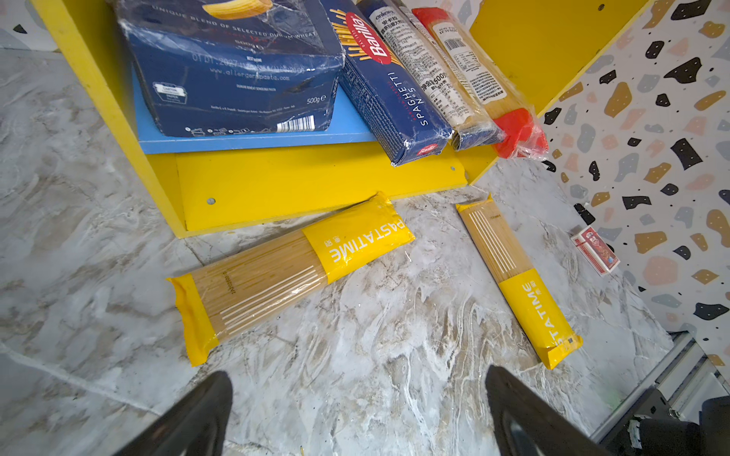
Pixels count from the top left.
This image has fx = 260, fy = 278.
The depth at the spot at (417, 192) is 18 inches.
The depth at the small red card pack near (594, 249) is 21 inches.
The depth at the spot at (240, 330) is 11 inches.
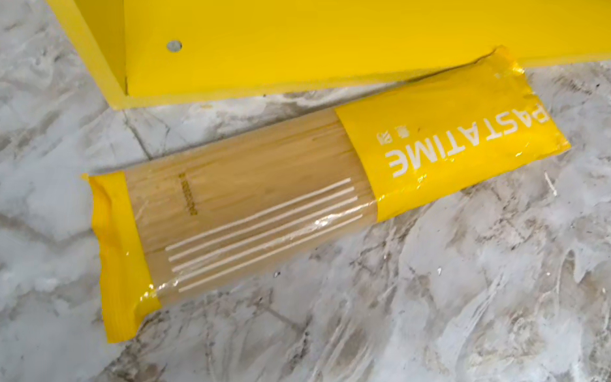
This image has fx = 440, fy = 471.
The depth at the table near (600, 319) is 10 inches.
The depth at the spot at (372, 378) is 10 inches.
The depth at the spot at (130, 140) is 12 inches.
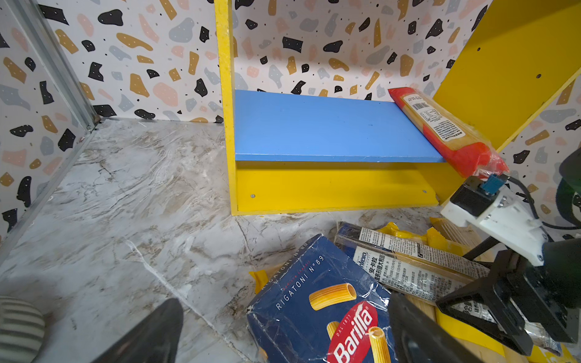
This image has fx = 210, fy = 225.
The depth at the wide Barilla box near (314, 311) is 9 inches.
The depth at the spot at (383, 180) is 21 inches.
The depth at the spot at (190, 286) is 12 inches.
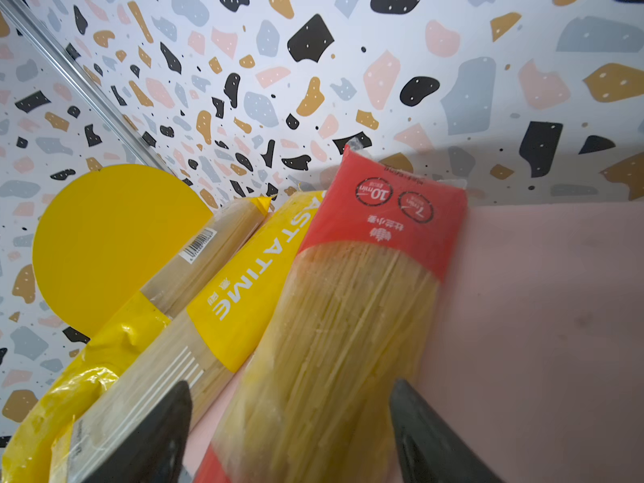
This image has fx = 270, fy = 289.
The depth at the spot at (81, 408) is 7 inches.
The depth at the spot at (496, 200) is 14 inches.
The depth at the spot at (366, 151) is 15 inches.
